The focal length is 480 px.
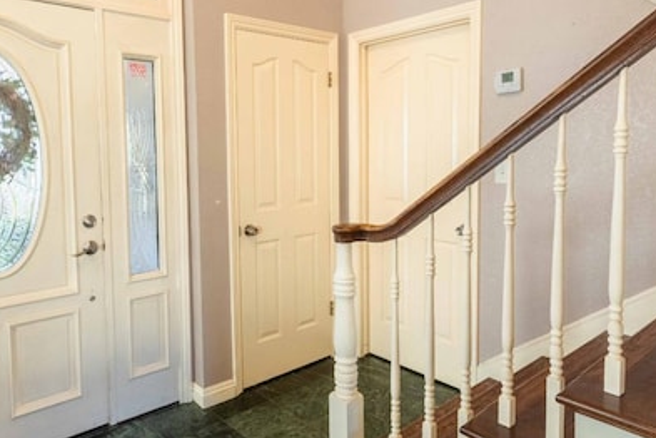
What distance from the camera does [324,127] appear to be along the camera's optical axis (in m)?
2.92

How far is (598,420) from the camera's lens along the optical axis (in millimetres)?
1235

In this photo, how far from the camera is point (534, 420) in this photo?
5.10ft

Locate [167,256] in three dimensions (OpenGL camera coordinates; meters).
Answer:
(-0.83, -0.19, -2.43)

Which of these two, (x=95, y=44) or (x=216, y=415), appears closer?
(x=95, y=44)

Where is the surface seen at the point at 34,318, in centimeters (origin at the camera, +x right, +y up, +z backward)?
(-128, -43, -202)

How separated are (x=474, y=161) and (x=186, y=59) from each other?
1607 mm

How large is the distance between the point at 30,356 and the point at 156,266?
665 mm

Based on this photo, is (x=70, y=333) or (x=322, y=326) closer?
(x=70, y=333)

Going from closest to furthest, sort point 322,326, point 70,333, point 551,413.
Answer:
1. point 551,413
2. point 70,333
3. point 322,326

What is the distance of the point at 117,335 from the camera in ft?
7.52

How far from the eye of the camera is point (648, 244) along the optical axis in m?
2.11

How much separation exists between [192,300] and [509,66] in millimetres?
1940

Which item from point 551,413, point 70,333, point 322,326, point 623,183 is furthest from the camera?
point 322,326

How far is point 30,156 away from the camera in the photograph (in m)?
1.95

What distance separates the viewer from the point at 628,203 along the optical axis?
6.98 feet

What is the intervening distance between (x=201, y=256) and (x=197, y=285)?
0.50ft

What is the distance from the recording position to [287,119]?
2741 mm

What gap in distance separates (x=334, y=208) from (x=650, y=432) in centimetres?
206

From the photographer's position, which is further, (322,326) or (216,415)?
(322,326)

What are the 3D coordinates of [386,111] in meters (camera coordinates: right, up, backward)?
(0.34, 0.65, -2.90)

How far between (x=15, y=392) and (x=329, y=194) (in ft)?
6.22

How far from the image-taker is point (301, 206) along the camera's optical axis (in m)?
2.87
